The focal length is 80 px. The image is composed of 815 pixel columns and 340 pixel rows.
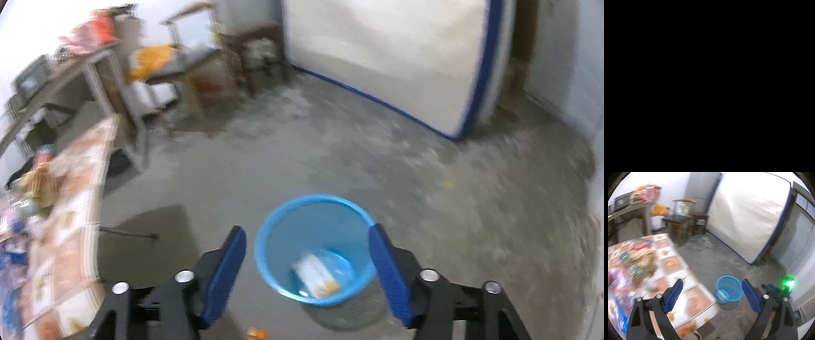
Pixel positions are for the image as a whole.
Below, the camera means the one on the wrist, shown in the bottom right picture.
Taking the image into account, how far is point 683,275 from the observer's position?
321 millimetres

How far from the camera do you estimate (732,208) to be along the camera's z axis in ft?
4.000

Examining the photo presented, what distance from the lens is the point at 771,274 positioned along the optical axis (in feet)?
4.179

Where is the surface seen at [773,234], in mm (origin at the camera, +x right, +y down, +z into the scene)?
(917, -372, 880)

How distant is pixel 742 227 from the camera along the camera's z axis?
1204 mm

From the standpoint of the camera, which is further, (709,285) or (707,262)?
(707,262)

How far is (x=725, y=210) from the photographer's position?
1329mm

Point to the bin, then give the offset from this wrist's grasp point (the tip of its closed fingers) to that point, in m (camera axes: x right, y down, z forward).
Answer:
(729, 293), offset (0.187, 0.325, 0.642)

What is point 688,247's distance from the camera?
47.61 inches

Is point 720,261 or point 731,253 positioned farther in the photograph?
point 731,253

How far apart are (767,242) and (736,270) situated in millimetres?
649

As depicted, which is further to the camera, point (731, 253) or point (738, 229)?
point (731, 253)

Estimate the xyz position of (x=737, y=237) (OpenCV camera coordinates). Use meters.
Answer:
(0.457, -0.389, 1.327)

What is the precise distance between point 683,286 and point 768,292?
1.115 feet

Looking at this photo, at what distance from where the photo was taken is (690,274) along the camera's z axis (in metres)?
0.339

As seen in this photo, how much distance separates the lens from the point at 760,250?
1.097 m

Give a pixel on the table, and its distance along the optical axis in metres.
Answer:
(691, 296), 0.263 metres

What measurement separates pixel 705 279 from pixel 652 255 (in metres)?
0.686

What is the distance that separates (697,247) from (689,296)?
105.9 centimetres
